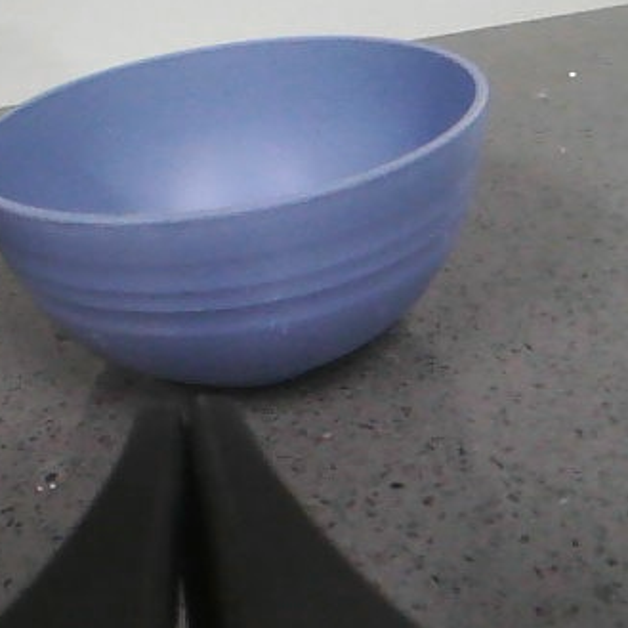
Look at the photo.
Prompt: Which side of the fingers is the light-blue bowl at [226, 216] on, and how far over? Answer in a sentence.
Response: It's 0.8 cm right.

Prompt: how far in front of the tool tip is the light-blue bowl at [226, 216], along the approach
Answer in a sentence.
Response: That'd be 9.1 cm.

